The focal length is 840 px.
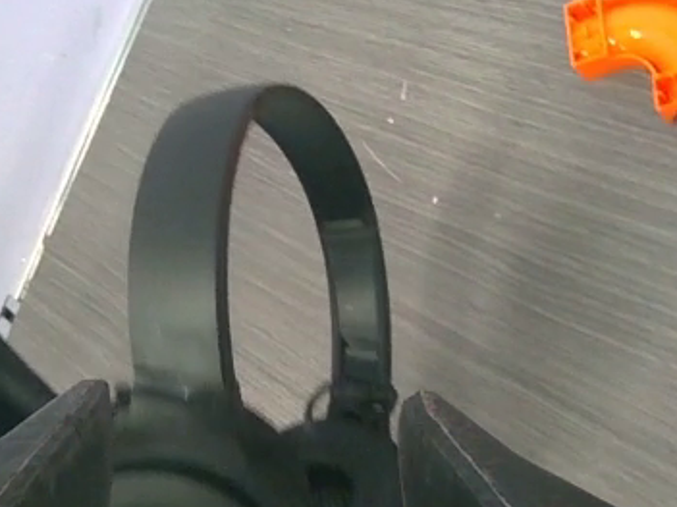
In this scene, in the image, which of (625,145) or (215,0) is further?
(215,0)

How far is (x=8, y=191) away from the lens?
0.67 m

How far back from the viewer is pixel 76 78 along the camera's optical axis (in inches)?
26.81

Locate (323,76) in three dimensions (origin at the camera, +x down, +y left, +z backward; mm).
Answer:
(-103, 10, -496)

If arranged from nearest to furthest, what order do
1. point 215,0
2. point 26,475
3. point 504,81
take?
point 26,475, point 504,81, point 215,0

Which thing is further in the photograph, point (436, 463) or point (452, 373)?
point (452, 373)

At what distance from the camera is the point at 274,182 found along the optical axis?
49.9 centimetres

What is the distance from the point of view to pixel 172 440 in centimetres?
19.0

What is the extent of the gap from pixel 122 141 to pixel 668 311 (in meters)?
0.39

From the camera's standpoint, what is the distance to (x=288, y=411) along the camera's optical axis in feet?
1.50

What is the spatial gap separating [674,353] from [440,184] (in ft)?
0.46

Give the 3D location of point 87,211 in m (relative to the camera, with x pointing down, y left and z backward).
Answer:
(-0.031, 0.182, -0.596)

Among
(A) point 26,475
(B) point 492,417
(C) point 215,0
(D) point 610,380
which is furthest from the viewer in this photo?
(C) point 215,0

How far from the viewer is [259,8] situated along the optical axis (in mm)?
539

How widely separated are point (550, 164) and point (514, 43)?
0.07m

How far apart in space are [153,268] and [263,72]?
346 mm

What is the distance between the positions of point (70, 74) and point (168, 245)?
52.9 centimetres

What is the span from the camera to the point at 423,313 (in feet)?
1.39

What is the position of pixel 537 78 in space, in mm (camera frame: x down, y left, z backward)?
(-84, -95, -417)

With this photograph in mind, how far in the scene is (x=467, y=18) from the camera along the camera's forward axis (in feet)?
1.47

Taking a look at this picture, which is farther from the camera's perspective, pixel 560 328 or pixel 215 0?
pixel 215 0

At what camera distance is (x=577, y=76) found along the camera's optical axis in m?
0.41

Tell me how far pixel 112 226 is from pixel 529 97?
301mm
